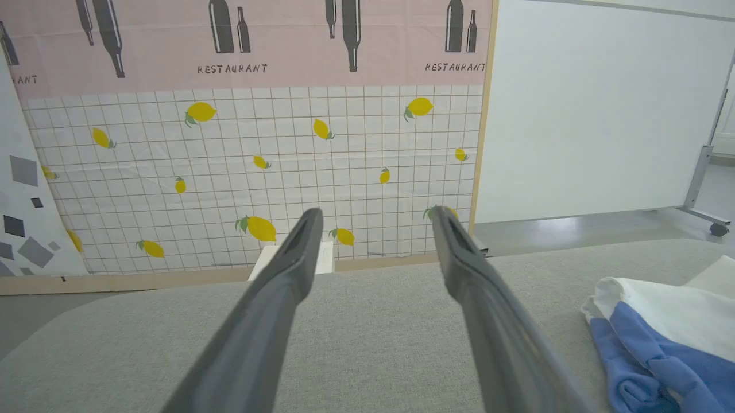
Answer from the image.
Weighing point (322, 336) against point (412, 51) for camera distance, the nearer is point (322, 336).
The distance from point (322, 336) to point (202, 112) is 71.2 centimetres.
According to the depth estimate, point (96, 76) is 69.3 centimetres from the camera.
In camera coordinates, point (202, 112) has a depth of 75.3 centimetres.
